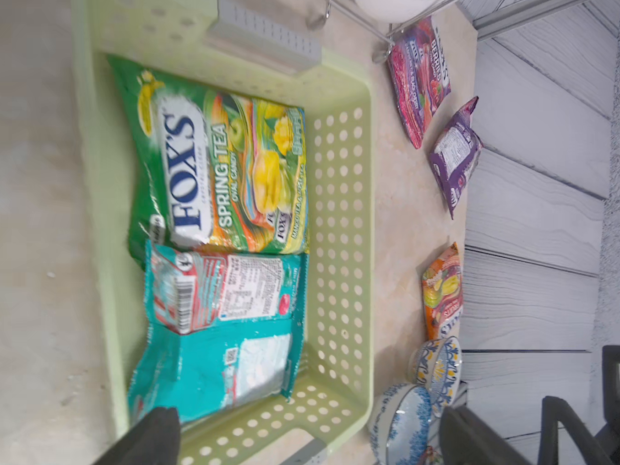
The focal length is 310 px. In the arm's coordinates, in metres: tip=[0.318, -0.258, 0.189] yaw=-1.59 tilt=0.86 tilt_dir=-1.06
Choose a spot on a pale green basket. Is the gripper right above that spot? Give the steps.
Pale green basket: at (145, 15)
Where the gripper would land: (128, 304)
Offset right in the picture ≈ -0.008 m (as if seen from straight overhead; perspective puts the point's pixel right of the landing spot)
Offset up in the picture ≈ 0.149 m
Picture right, in the arm's axes = (cos(yaw), sin(yaw)) = (cos(-1.59), sin(-1.59)) = (-0.019, -1.000)
Picture up, in the arm's axes = (-sin(yaw), cos(yaw)) = (1.000, -0.019)
Move = offset right × picture right + offset up × picture up = -0.008 × (-0.019, -1.000) + 0.149 × (1.000, -0.019) = (0.149, 0.005) m
New position = tip + move = (0.318, -0.258) + (0.149, 0.005) = (0.467, -0.253) m
Length of the move = √(0.149² + 0.005²) = 0.149 m
Lined up (within 0.02 m)? 0.149 ≥ 0.02, so no
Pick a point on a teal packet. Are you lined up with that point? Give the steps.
Teal packet: at (203, 370)
Where the gripper would land: (128, 304)
Offset right in the picture ≈ 0.040 m
Offset up in the picture ≈ -0.049 m
Picture right, in the arm's axes = (cos(yaw), sin(yaw)) = (cos(-1.59), sin(-1.59)) = (-0.019, -1.000)
Picture up, in the arm's axes = (-sin(yaw), cos(yaw)) = (1.000, -0.019)
Move = offset right × picture right + offset up × picture up = 0.040 × (-0.019, -1.000) + (-0.049) × (1.000, -0.019) = (-0.050, -0.039) m
New position = tip + move = (0.318, -0.258) + (-0.050, -0.039) = (0.268, -0.297) m
Length of the move = √((-0.050)² + (-0.039)²) = 0.063 m
Lined up (within 0.02 m)? 0.063 ≥ 0.02, so no
